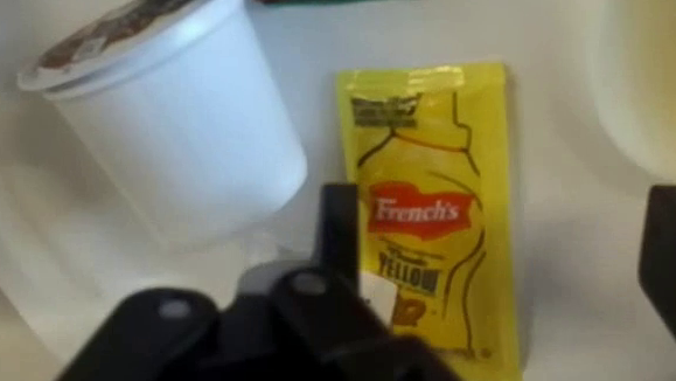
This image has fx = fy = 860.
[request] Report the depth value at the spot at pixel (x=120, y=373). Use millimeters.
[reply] 104 millimeters.
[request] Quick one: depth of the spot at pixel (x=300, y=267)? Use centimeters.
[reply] 12.8 centimeters.
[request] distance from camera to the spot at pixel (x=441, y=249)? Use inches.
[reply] 7.9 inches.
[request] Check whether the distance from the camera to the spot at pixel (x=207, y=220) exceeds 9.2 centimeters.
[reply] Yes.
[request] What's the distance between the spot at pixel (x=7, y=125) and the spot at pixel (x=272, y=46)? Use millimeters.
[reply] 69 millimeters.
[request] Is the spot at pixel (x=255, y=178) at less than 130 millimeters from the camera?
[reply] No.
